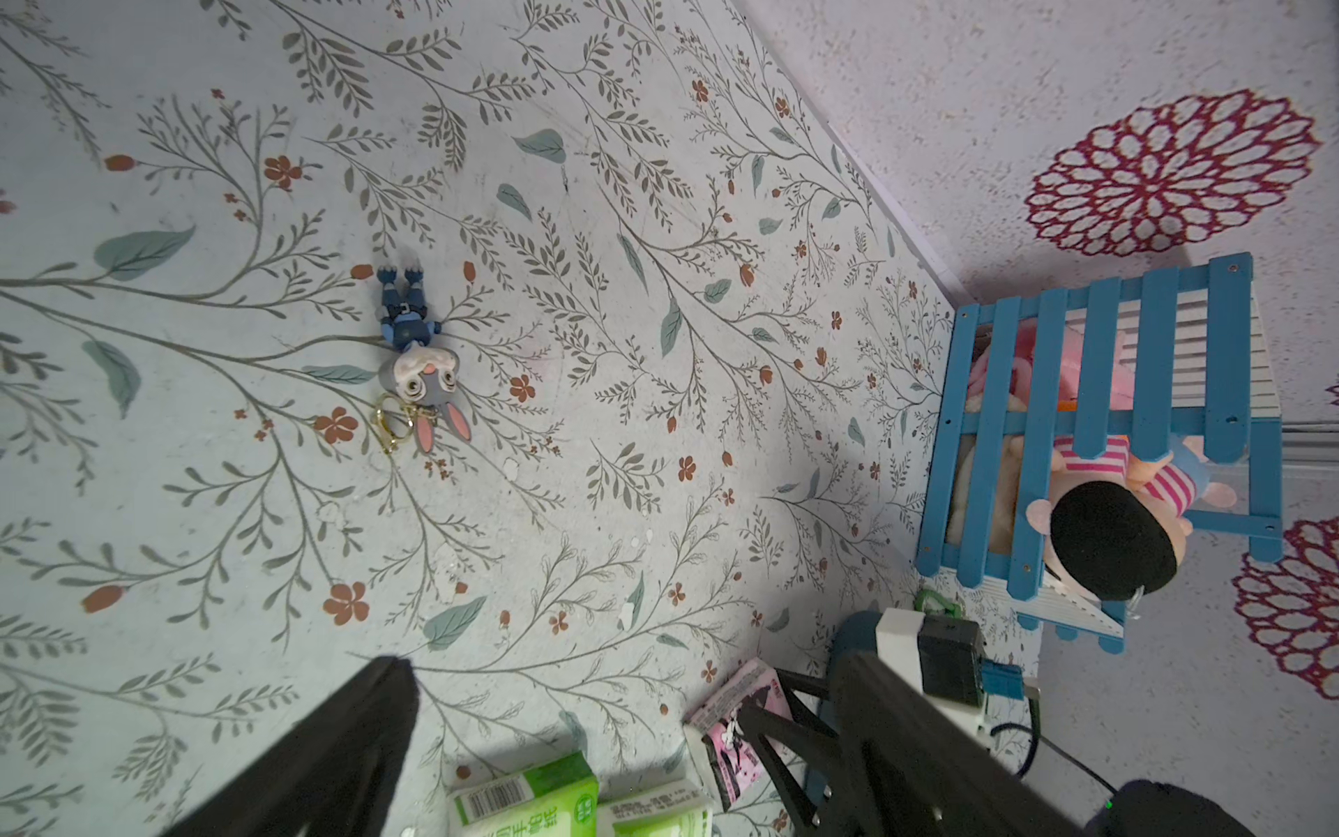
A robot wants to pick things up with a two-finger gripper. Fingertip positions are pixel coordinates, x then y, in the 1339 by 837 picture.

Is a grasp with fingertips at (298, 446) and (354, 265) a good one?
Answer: No

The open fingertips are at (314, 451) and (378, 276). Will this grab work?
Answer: No

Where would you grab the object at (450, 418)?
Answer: [[345, 366], [472, 355]]

